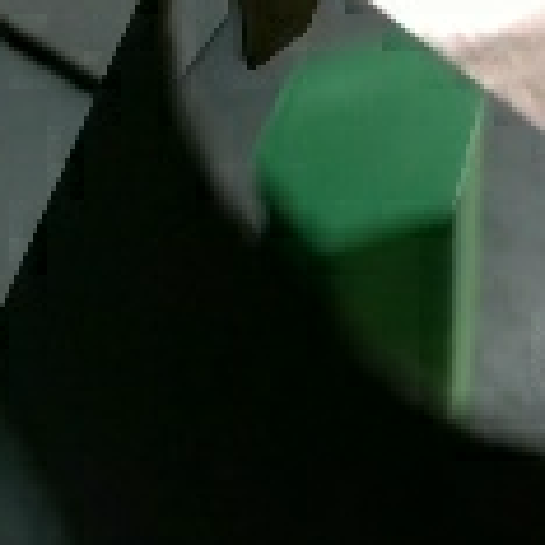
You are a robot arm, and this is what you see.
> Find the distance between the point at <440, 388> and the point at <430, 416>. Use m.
About 0.036 m, straight-line.
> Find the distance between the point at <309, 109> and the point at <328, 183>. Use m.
About 0.015 m, straight-line.
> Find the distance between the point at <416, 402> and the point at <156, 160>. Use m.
About 0.067 m, straight-line.
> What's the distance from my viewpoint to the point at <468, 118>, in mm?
It's about 121 mm away.
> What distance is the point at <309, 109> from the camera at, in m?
About 0.130 m.
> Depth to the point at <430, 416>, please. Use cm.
It's 10.5 cm away.
